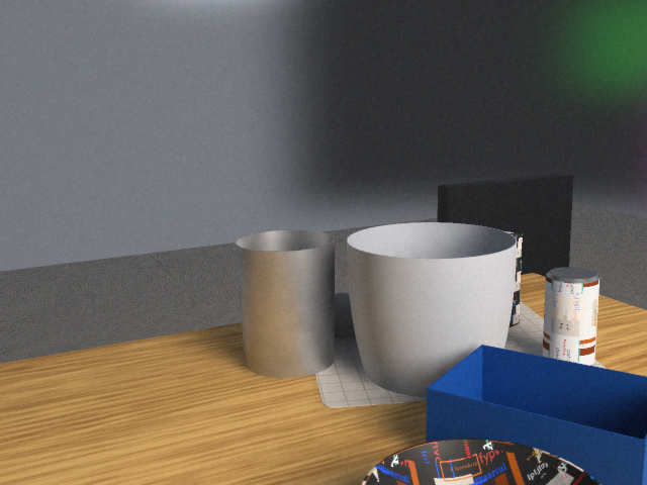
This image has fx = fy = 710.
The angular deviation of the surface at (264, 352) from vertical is 2°.
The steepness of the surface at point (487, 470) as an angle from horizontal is 43°.
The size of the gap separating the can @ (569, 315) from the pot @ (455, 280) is 50 mm.
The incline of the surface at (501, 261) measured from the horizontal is 90°.
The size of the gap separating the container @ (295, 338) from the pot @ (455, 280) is 20 mm.
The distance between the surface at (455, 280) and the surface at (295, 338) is 228 mm.
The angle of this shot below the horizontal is 13°.
